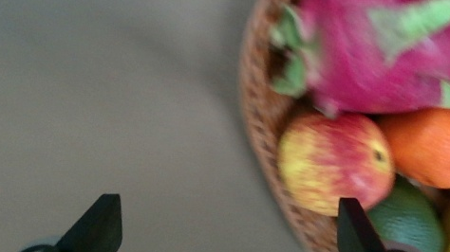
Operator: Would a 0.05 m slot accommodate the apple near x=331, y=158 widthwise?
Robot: No.
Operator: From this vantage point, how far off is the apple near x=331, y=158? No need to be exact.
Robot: Maybe 22 cm.
